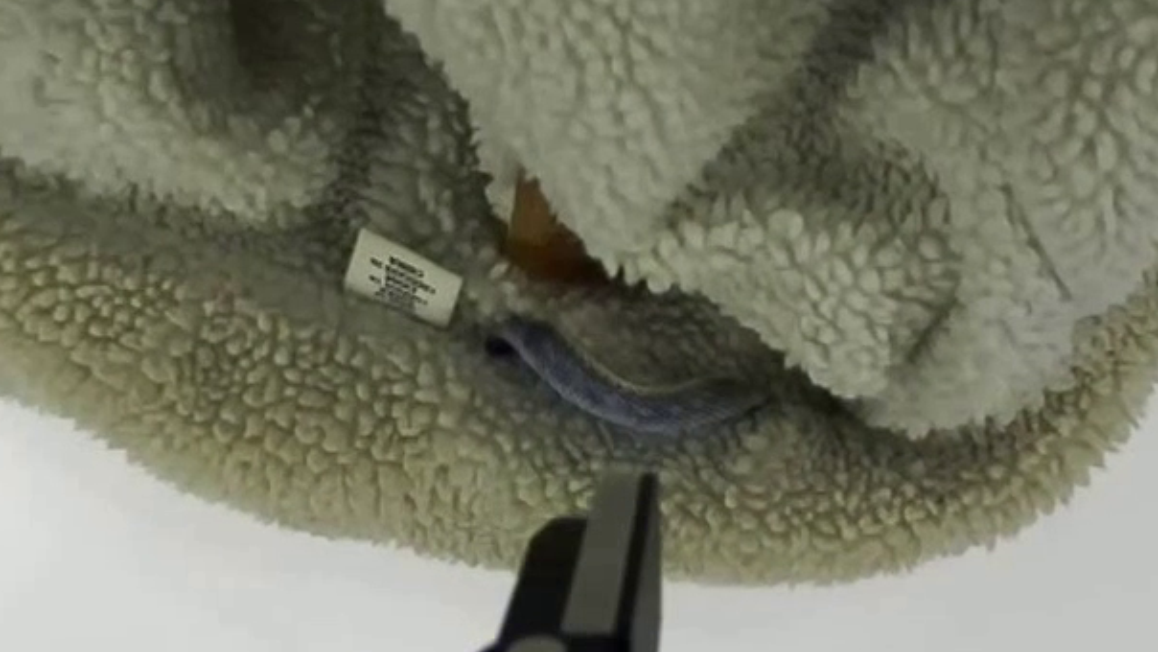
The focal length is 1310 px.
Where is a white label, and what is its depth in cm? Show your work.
Location: (401, 275)
Endpoints: (349, 258), (459, 300)
Apparent size = sqrt((459 - 349)^2 + (300 - 258)^2) = 118 px
Physical size ≈ 2.7 cm
Depth = focal length * physical size / apparent size = 1310 * 2.7 / 118 = 30.0 cm
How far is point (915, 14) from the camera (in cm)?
24.3
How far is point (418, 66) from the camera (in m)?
0.30
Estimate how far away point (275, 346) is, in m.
0.29
